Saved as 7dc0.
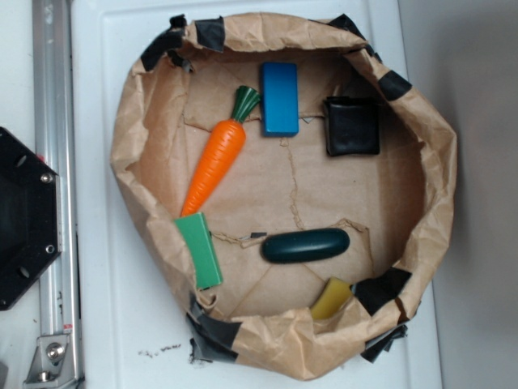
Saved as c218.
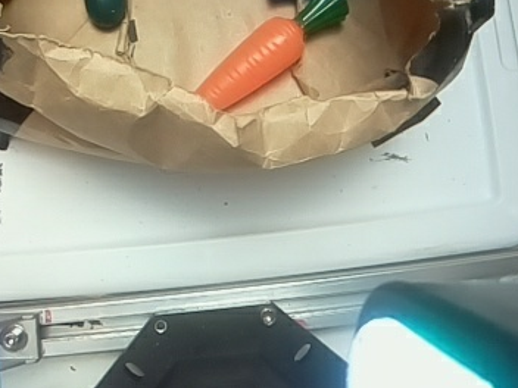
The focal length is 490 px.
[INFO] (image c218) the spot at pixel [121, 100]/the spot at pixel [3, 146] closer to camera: the spot at pixel [121, 100]
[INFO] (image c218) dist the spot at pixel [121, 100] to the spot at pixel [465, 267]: 26 centimetres
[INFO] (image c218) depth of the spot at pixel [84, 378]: 30 centimetres
